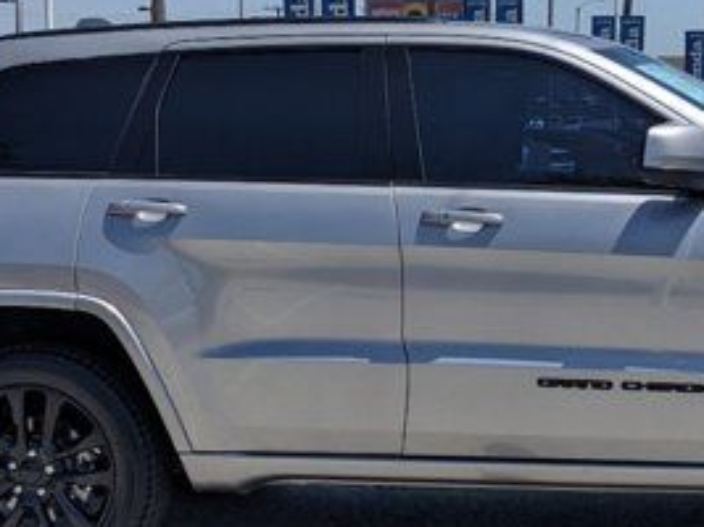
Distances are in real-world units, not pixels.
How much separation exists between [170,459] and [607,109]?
183 centimetres

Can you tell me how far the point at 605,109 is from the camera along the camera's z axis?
519 centimetres

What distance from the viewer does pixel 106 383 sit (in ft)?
17.9

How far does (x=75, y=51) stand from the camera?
571cm

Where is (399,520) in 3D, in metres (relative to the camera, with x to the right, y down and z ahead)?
(0.18, 0.99, 6.48)

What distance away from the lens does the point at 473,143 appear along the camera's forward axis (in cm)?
526

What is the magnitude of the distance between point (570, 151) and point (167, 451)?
5.42 ft

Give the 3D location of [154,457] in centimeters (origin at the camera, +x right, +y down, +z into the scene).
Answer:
(-63, 62, 548)

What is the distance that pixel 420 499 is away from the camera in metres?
6.83

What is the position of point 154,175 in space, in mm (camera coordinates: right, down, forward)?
(-627, -282, 5460)

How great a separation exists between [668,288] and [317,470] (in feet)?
4.11

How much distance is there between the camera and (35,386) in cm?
547

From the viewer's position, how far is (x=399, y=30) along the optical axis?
5446 mm

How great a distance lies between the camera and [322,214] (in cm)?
524

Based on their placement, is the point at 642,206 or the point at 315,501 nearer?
the point at 642,206

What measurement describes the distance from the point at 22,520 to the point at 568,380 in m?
1.86

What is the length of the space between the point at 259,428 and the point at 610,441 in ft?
3.63

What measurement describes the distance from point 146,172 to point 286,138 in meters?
0.46

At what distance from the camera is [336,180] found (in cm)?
530

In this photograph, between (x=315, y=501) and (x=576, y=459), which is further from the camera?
(x=315, y=501)
